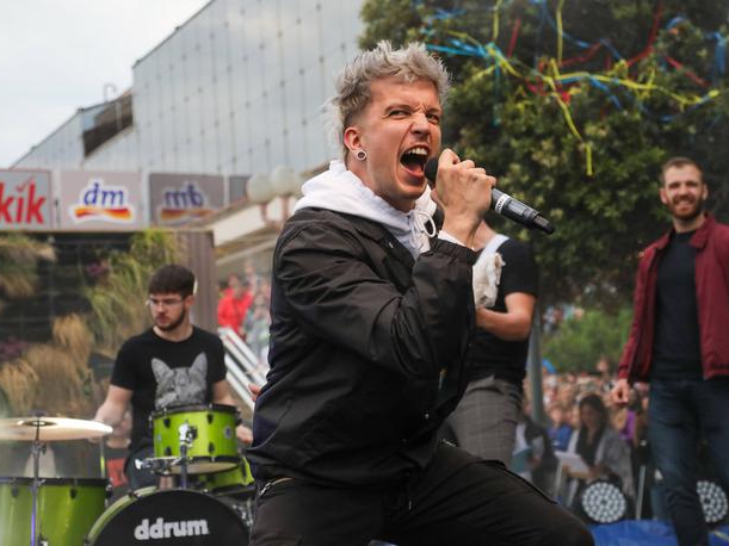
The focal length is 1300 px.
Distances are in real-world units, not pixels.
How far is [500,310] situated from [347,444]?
2693mm

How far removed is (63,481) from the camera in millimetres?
6641

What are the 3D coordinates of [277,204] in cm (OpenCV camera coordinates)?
(-168, -133, 2513)

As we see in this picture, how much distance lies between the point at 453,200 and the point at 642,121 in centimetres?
845

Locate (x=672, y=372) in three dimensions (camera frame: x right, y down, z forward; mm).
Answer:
(1507, 488, 6341)

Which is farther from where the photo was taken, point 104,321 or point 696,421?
point 104,321

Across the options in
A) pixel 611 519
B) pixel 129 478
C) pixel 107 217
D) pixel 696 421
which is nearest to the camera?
pixel 696 421

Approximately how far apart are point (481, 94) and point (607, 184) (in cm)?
146

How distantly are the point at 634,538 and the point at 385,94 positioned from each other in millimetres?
5773

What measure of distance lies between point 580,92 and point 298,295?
334 inches

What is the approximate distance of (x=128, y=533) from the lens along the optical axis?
6.32m

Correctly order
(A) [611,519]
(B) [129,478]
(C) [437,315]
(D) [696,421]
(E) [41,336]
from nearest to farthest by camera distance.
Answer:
(C) [437,315] < (D) [696,421] < (B) [129,478] < (A) [611,519] < (E) [41,336]

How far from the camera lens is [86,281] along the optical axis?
12.6 meters

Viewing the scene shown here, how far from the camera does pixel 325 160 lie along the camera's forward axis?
85.4 ft

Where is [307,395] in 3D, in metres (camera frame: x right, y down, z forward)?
(-0.15, 0.32, 3.36)

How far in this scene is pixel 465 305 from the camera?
10.6ft

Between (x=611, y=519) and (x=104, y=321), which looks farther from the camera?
(x=104, y=321)

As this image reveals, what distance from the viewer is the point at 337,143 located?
12.7 feet

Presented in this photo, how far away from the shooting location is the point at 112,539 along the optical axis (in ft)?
20.6

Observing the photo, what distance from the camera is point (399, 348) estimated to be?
3.14 m

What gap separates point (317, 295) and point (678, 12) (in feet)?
30.7

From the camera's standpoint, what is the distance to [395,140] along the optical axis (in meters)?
3.56
